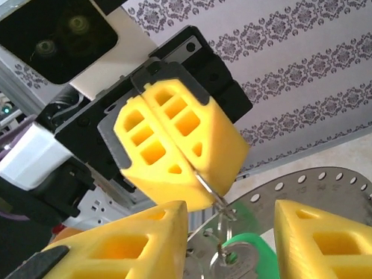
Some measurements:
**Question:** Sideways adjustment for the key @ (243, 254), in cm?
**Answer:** 0.4 cm to the right.

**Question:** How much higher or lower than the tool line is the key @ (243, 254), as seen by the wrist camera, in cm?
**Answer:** 2.3 cm down.

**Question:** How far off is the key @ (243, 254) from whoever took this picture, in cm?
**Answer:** 10.5 cm.

